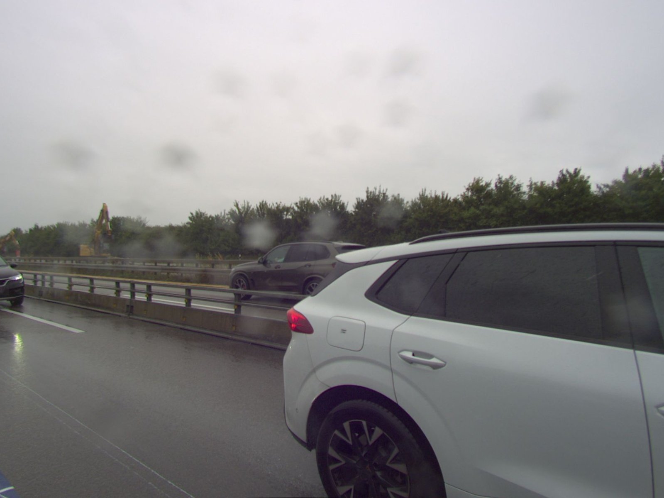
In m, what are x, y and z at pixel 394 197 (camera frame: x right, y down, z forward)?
(6.83, -5.57, 46.87)

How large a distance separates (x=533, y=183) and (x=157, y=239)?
184ft

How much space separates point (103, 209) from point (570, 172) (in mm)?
53814

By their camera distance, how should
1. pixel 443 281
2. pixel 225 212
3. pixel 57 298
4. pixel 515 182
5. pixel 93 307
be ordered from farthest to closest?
pixel 225 212 > pixel 515 182 > pixel 57 298 > pixel 93 307 > pixel 443 281

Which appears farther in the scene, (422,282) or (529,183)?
(529,183)

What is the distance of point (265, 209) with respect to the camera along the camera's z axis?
5486cm

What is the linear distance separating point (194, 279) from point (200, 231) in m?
44.3

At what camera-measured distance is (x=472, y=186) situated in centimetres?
3888

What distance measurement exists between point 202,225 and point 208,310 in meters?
54.9

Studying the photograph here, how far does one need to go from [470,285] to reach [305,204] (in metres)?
50.1

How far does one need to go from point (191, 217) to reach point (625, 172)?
175ft

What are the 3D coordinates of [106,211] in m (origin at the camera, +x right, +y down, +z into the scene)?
(-30.75, -5.03, 54.34)

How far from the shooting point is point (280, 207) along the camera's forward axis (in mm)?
53757

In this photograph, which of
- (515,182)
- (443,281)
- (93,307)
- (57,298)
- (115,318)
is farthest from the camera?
(515,182)

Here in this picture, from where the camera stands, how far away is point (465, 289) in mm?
2255

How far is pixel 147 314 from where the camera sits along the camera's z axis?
8772mm

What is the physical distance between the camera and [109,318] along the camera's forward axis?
9407mm

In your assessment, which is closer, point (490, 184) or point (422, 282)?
point (422, 282)

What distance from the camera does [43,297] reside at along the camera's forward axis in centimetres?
1261

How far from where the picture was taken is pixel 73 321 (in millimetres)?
11512

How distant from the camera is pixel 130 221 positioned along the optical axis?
73477mm

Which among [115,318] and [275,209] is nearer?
[115,318]

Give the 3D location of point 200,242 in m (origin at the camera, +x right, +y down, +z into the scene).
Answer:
(-20.06, -1.03, 61.59)
